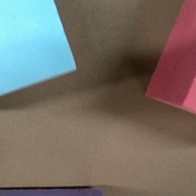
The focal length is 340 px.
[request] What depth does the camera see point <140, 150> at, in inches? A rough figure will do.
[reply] 7 inches
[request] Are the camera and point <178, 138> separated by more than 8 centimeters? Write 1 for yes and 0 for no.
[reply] 1
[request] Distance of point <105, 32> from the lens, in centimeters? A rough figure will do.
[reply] 18 centimeters
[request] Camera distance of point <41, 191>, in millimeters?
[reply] 177 millimeters
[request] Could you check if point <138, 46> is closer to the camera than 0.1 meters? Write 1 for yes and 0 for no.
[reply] 0
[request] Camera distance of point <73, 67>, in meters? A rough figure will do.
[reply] 0.12 meters
